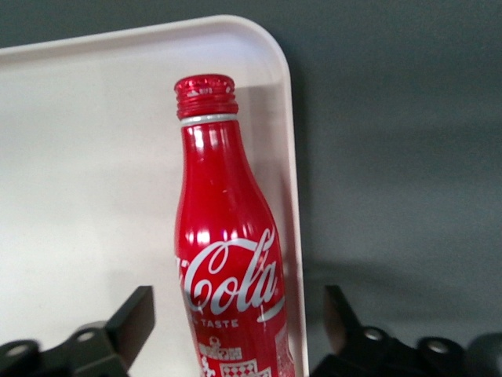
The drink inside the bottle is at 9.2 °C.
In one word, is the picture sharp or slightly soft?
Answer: Soft
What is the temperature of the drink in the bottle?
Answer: The drink in the bottle is at 9.2 °C.
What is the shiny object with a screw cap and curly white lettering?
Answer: It is a red Coca-Cola bottle.
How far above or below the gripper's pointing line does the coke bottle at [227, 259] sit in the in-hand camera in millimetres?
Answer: 25 up
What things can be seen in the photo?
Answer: A cola bottle, a white tray, a dark grey surface and black gripper jaws.
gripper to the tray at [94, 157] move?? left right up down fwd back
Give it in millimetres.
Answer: 90 left, 68 up, 40 forward
